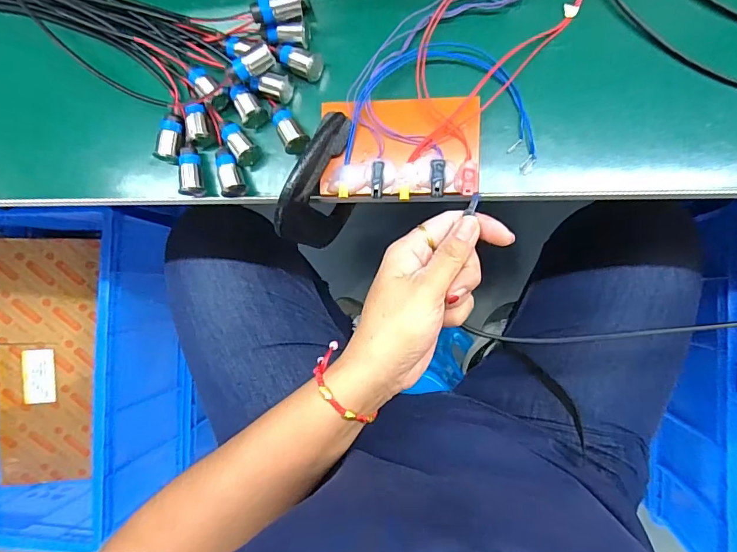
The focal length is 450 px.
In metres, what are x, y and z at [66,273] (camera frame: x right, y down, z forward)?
(-0.561, -0.004, 0.857)

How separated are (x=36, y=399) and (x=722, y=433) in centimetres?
109.7

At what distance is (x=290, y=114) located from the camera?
34.8 centimetres

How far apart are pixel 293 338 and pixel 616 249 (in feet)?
1.316

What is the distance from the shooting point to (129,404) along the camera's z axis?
74.4cm

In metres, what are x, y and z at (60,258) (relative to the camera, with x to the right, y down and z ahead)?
(-0.571, -0.033, 0.856)

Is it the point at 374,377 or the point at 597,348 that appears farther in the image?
the point at 597,348

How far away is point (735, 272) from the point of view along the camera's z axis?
556 millimetres

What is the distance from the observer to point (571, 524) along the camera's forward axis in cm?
23.7

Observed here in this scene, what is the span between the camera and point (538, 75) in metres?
0.324

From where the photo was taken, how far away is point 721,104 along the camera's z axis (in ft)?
1.006

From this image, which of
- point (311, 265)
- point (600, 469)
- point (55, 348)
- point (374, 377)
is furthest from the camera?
point (55, 348)

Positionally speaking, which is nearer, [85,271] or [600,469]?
[600,469]

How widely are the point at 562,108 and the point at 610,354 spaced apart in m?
0.268

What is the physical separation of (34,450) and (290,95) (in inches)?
34.72

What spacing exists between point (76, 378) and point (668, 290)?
3.180 ft

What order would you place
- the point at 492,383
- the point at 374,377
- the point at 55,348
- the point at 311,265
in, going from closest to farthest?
the point at 374,377 → the point at 492,383 → the point at 311,265 → the point at 55,348

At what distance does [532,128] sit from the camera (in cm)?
32.4

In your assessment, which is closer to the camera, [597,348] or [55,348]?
[597,348]

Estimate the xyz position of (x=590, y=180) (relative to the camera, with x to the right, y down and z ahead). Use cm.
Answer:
(15.9, -6.8, 32.0)

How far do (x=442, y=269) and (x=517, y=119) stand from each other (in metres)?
0.128

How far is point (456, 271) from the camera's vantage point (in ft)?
1.000

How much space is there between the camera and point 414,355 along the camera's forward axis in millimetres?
294
